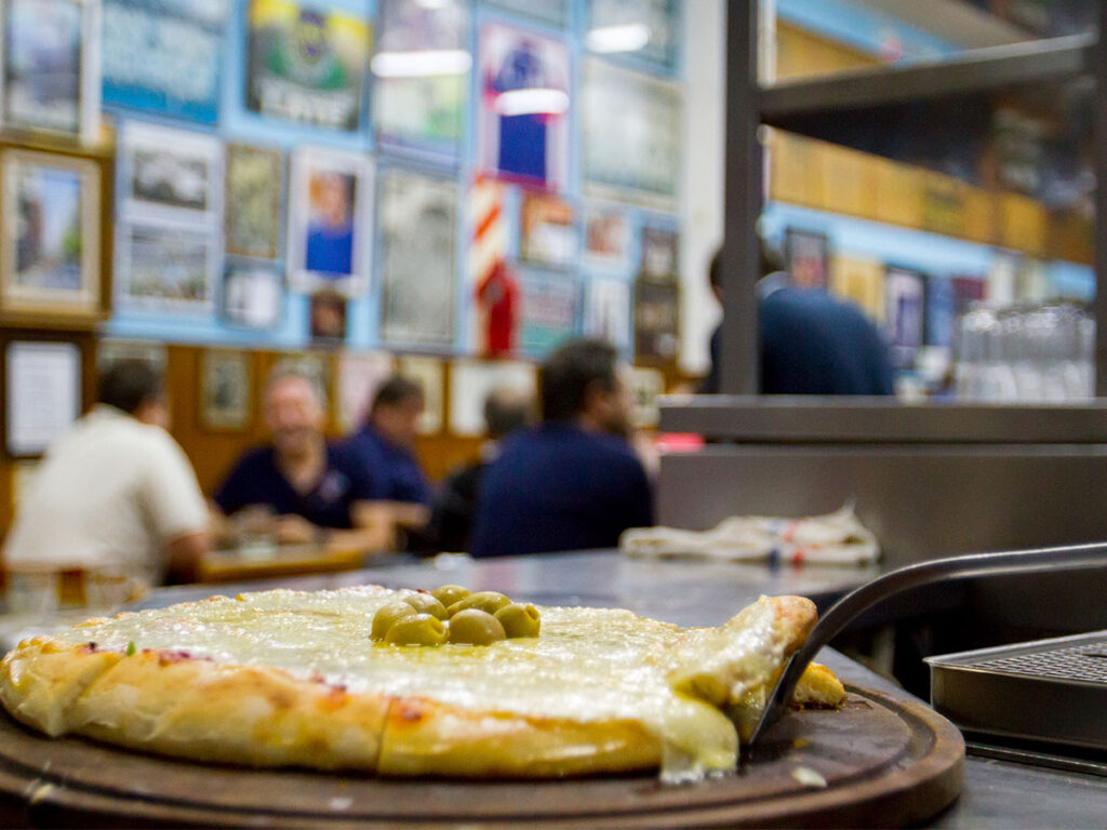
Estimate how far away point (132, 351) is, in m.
5.50
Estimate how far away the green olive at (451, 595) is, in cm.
112.2
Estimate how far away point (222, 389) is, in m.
5.92
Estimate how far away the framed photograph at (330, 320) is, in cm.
642.6
